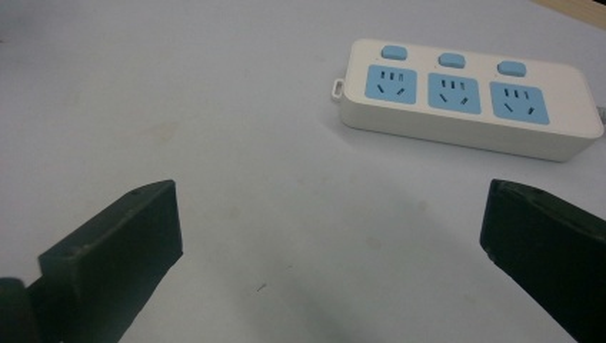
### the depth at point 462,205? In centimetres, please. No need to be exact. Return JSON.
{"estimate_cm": 20}

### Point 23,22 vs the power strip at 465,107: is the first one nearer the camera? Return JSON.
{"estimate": false}

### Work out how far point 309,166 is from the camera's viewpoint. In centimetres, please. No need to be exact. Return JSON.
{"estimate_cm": 22}

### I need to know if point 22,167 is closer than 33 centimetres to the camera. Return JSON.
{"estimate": true}

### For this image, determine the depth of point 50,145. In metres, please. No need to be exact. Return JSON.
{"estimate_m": 0.23}

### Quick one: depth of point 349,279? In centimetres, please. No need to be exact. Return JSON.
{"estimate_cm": 18}

